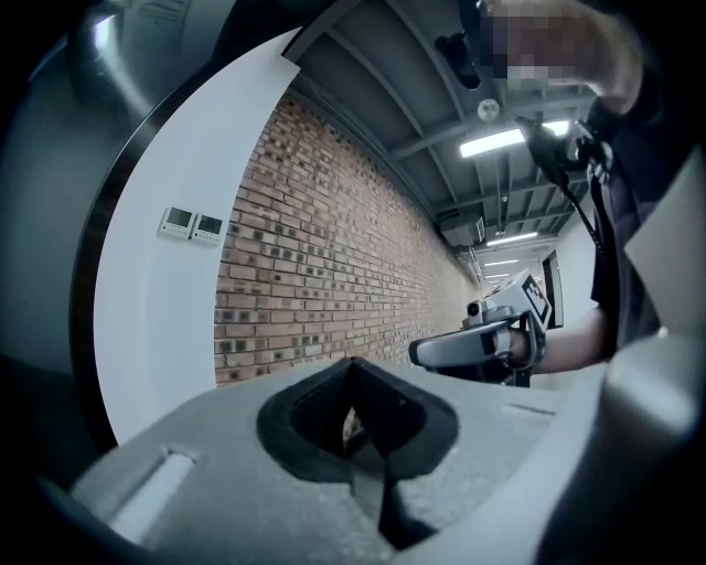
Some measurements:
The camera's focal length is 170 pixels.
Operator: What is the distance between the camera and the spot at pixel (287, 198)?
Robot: About 0.81 meters.
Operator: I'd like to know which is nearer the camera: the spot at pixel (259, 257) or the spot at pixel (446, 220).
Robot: The spot at pixel (259, 257).
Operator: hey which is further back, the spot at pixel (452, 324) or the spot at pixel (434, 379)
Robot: The spot at pixel (452, 324).
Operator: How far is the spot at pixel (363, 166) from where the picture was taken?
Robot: About 1.40 meters.
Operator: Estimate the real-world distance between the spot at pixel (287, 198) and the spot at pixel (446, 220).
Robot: About 2.96 meters.
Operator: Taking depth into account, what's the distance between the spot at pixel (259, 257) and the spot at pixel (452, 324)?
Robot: About 3.92 meters.
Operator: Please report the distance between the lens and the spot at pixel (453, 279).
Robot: About 3.76 meters.
